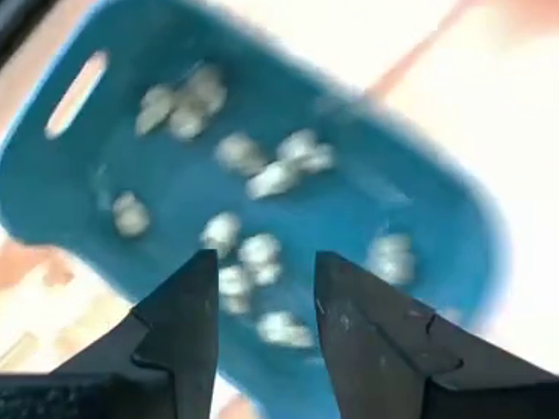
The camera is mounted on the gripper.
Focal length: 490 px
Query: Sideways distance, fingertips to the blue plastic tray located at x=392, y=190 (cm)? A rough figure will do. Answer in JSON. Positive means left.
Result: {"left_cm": -6}
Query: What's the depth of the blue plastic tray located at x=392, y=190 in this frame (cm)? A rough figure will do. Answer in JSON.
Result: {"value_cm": 19}
